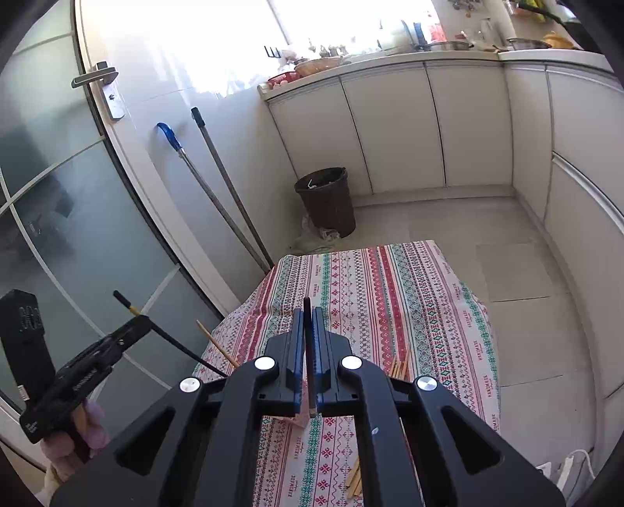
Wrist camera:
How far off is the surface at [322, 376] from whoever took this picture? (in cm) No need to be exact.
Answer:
7
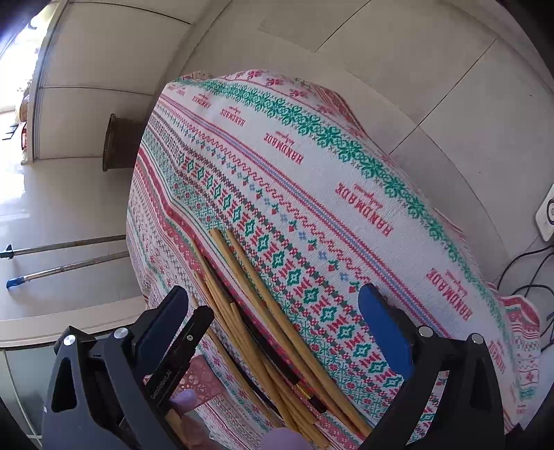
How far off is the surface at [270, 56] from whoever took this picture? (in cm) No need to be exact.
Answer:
45
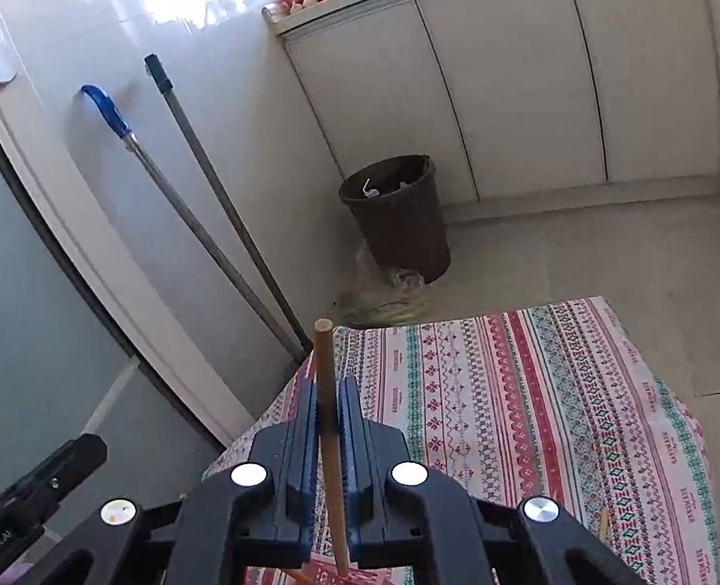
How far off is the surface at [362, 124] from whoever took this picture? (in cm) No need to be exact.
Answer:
115
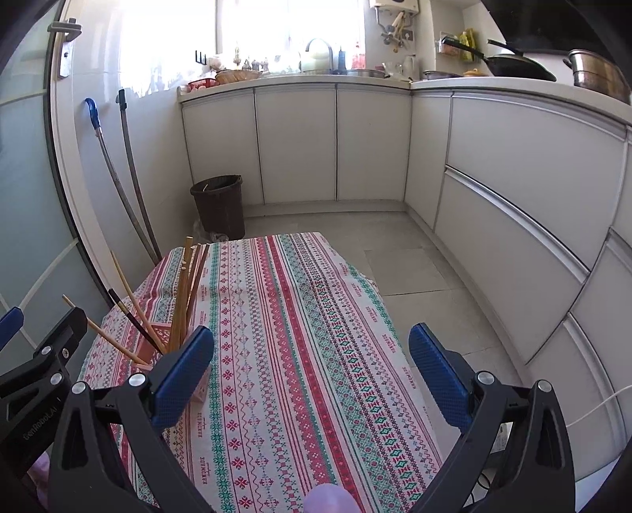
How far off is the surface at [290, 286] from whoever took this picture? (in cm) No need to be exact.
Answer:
48
